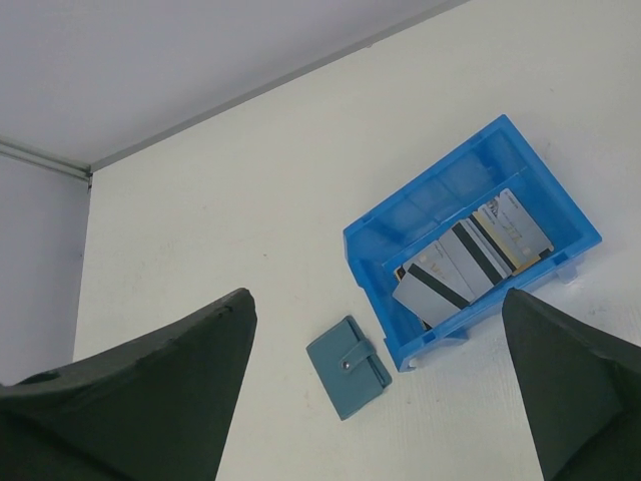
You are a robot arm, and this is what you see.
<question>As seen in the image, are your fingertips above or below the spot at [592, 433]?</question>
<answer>In the image, the fingertips are above the spot at [592, 433].</answer>
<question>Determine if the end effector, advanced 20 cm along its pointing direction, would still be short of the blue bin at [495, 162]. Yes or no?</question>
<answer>Yes.</answer>
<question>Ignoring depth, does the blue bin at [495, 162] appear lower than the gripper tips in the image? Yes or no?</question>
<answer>No.</answer>
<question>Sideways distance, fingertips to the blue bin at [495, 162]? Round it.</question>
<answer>Probably 12 cm right.</answer>
